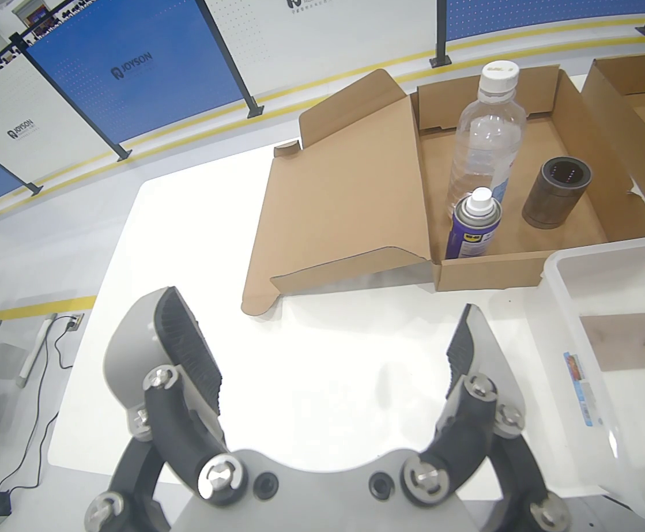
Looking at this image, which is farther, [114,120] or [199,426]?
[114,120]

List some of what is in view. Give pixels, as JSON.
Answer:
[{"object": "clear plastic bin", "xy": [623, 244]}]

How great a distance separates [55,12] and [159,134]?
1079mm

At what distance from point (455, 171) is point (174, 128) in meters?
3.00

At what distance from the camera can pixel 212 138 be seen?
241.2 cm

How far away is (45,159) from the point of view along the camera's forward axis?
9.603 feet

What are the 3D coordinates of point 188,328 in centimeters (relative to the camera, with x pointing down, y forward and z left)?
(2.6, 11.2, 5.6)

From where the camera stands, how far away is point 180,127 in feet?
8.52

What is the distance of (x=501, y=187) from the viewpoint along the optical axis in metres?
0.31

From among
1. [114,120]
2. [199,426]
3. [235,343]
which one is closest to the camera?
[199,426]

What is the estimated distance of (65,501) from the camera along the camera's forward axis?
39.42 inches

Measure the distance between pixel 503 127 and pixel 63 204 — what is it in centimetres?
364.2

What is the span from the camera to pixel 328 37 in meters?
2.00

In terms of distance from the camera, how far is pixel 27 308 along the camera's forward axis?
191.8 centimetres

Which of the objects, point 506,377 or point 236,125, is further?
point 236,125

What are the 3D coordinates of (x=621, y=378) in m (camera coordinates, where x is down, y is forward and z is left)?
(0.108, 0.241, -0.295)

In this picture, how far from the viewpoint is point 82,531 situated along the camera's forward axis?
921 mm

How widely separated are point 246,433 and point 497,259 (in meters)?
0.34
